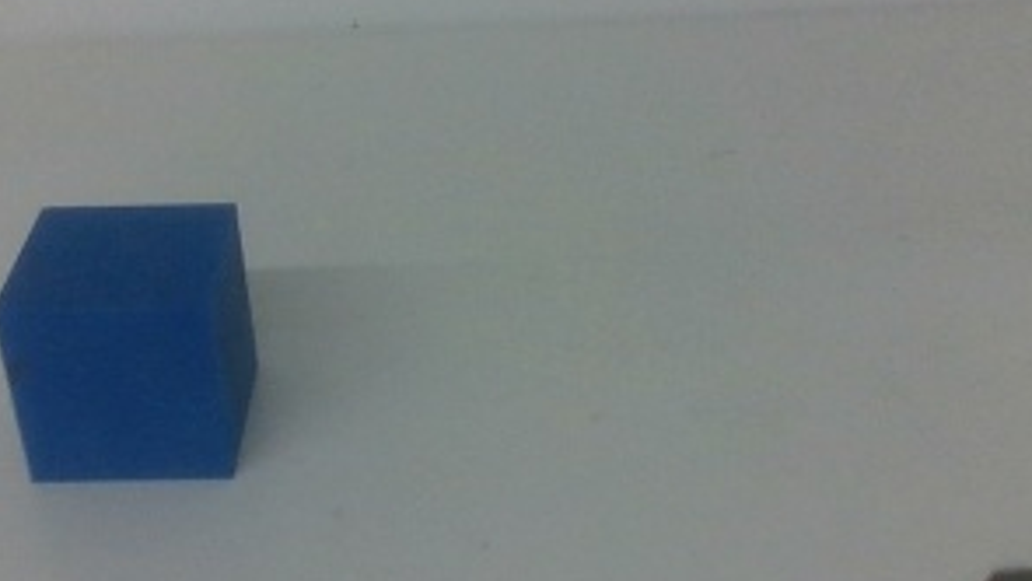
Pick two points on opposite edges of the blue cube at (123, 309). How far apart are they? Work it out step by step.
Actual size ~ 6.7 cm
Edges: (121, 206), (127, 476)
Apparent size = sqrt((127 - 121)**2 + (476 - 206)**2) = 270 px
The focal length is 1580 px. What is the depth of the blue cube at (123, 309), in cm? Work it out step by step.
Depth = focal length * actual size / apparent size = 1580 * 6.7 / 270 = 39.2 cm
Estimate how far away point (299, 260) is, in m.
0.486
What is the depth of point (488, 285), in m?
0.468
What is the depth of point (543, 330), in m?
0.444
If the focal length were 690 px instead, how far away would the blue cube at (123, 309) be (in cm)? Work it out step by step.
Depth = focal length * actual size / apparent size = 690 * 6.7 / 270 = 17.1 cm
